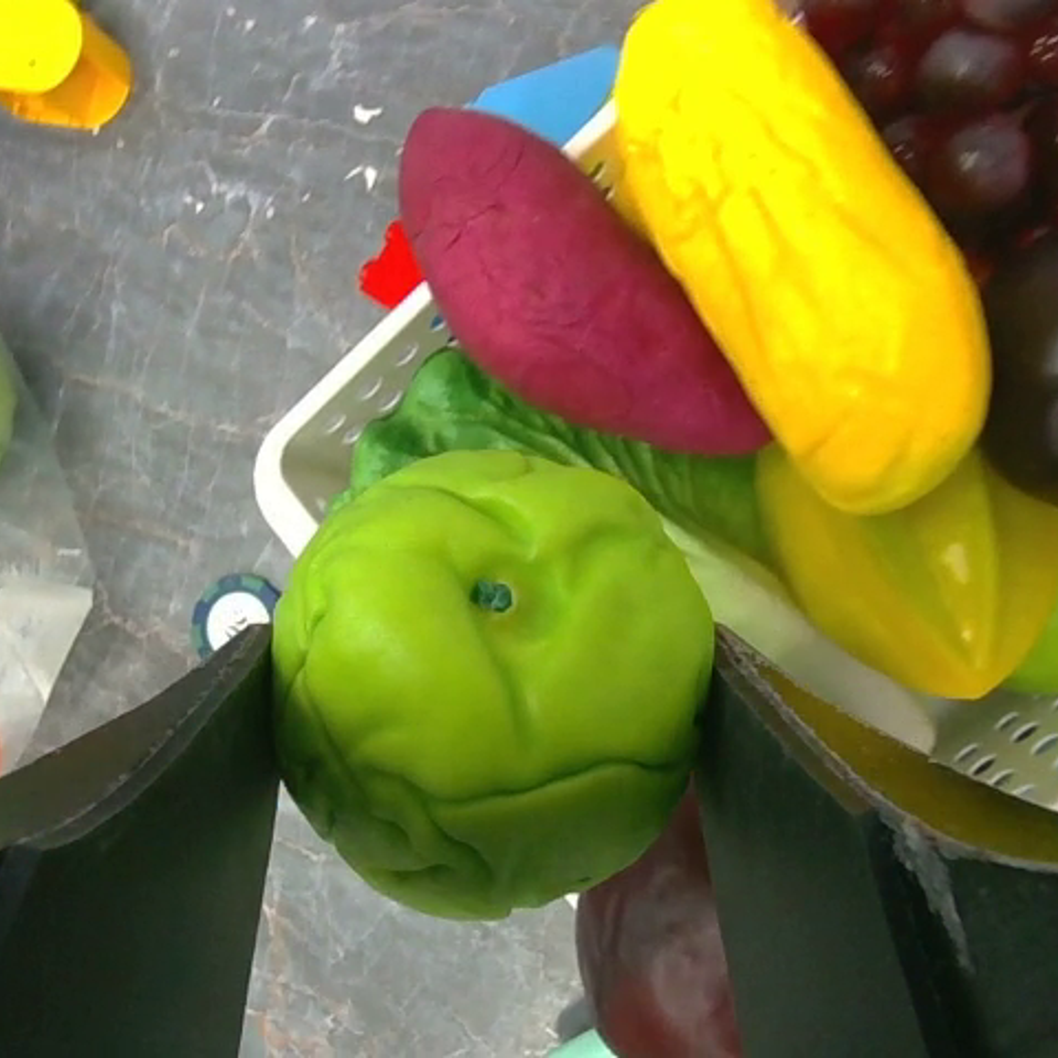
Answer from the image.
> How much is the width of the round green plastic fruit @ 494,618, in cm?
5.6 cm
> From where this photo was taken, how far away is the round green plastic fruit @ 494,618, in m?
0.117 m
